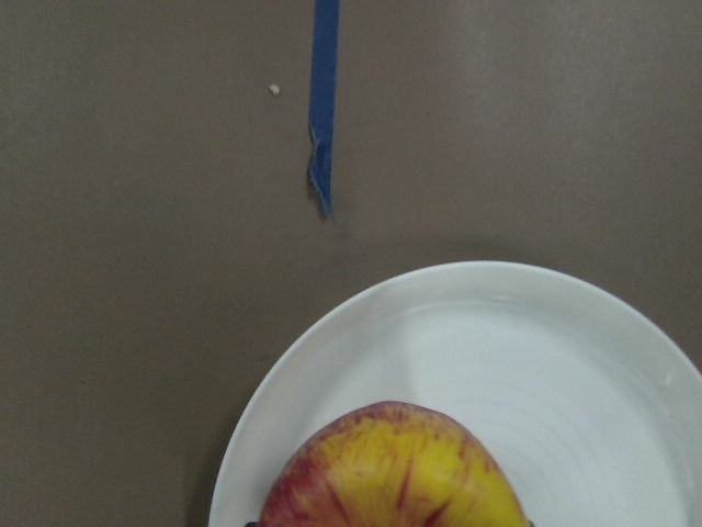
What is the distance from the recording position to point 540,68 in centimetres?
20.6

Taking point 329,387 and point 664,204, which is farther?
point 664,204

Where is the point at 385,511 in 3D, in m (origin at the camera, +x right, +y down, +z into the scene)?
(0.009, 0.068, 0.141)

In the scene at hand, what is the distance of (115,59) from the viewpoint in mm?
197

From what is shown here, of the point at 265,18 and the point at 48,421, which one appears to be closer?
the point at 48,421

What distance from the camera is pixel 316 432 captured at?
0.540ft

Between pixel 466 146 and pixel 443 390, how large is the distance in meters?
0.09

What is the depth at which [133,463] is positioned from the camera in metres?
0.18

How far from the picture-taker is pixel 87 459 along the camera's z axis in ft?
0.59

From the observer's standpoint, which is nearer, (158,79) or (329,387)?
(329,387)

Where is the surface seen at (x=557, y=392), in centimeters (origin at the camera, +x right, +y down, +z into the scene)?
(7.4, 4.5, 18.3)

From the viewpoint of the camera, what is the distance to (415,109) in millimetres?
201

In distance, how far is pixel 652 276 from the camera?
19.8cm

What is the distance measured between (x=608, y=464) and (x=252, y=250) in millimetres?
149

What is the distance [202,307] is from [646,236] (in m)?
0.17

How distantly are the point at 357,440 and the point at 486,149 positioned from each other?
0.12 m

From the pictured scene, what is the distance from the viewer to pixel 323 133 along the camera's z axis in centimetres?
19.8

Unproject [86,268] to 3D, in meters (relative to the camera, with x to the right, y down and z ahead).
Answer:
(-0.097, 0.001, 0.187)

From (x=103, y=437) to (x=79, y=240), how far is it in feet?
0.23

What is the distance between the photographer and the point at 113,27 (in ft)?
0.65
